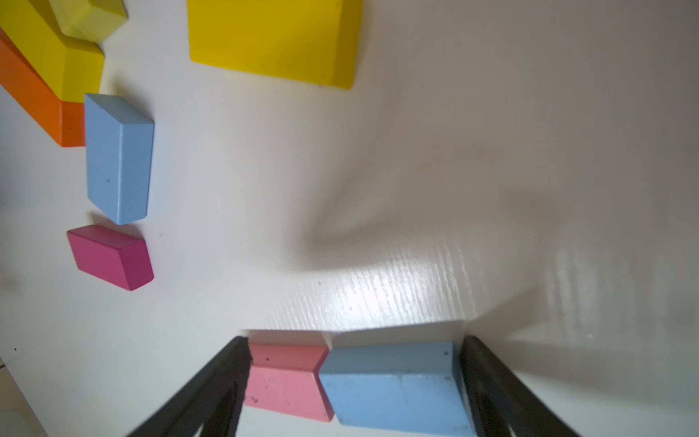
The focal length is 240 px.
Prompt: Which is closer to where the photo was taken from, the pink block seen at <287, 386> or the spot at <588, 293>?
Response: the spot at <588, 293>

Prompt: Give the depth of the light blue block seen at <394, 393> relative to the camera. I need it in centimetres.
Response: 9.8 centimetres

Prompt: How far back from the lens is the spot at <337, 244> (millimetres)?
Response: 106 millimetres

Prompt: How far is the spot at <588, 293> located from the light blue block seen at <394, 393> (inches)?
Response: 3.0 inches

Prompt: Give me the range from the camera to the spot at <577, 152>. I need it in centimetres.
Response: 7.0 centimetres

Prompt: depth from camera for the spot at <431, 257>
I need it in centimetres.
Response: 9.3 centimetres

